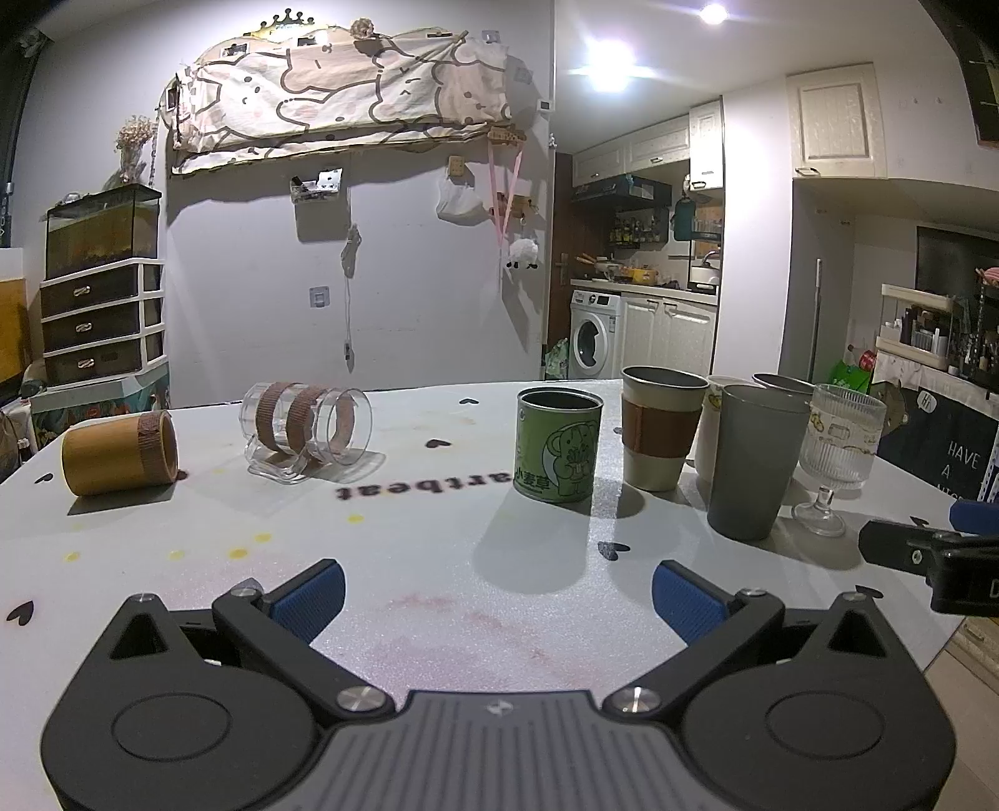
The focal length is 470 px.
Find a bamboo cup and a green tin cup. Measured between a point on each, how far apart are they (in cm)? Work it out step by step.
Bamboo cup: at (119, 454), depth: about 32.7 cm
Green tin cup: at (557, 453), depth: about 37.2 cm
Offset across the image: about 39.8 cm
Depth offset = 37.2 - 32.7 = 4.5 cm
Straight-line distance = sqrt(offset across the image^2 + depth offset^2) = sqrt(39.8^2 + 4.5^2) = 40.1 cm
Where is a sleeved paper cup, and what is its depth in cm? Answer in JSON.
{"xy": [662, 428], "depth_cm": 38.1}
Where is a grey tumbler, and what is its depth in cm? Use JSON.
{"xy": [753, 462], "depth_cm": 30.6}
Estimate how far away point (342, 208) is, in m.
1.067
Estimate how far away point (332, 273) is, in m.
1.129
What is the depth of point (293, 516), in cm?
34.5
